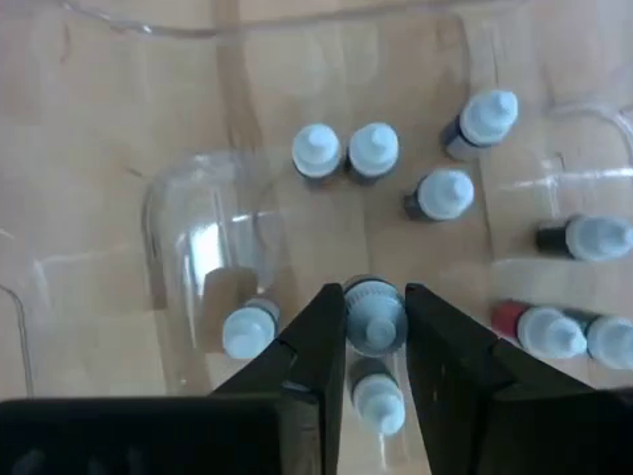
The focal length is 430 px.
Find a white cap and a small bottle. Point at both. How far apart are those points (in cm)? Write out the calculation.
White cap: pixel (446, 189), depth ≈ 15.2 cm
Small bottle: pixel (477, 131), depth ≈ 15.8 cm
Difference in the image plane ≈ 2.6 cm
Depth difference = 15.8 − 15.2 = 0.6 cm
Straight-line distance = √(difference in the image plane² + depth difference²) = √(2.6² + 0.6²) = 2.7 cm
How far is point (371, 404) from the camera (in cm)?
13.8
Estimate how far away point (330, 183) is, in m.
0.19
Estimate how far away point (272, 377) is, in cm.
6.2
